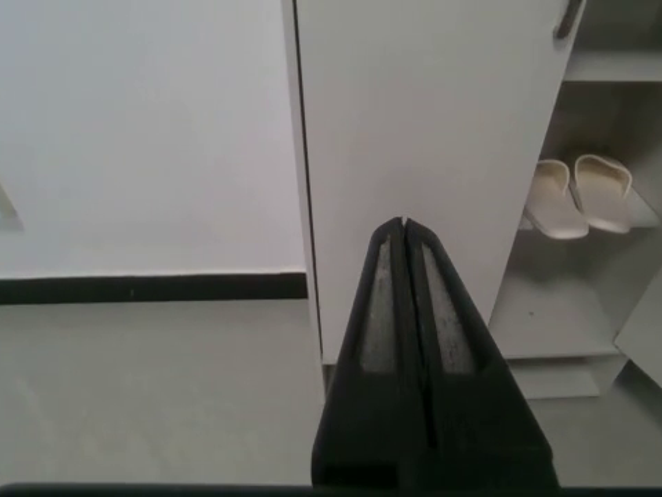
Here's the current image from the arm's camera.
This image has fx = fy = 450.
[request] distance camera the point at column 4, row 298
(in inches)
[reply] Roughly 34.7 in from the viewpoint.
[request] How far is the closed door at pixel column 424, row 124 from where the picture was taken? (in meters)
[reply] About 0.388 m from the camera.
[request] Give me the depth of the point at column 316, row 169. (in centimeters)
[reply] The depth is 41.3 cm.
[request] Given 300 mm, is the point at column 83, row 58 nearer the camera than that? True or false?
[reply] False.
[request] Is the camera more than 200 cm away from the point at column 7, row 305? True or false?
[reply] False.
